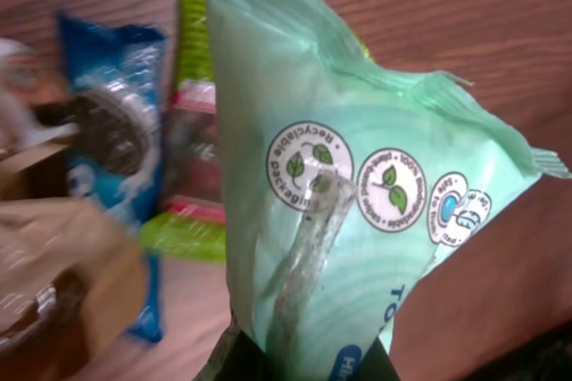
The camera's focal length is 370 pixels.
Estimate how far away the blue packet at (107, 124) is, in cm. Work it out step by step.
Physical size: about 9.7 cm
Opposite edges: (105, 212), (111, 29)
Size in pixels = sqrt((111 - 105)^2 + (212 - 29)^2) = 183 px
Distance = focal length * physical size / size in pixels = 370 * 9.7 / 183 = 19.6 cm
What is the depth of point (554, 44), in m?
0.34
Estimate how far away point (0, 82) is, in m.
0.17
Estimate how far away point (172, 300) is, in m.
0.27
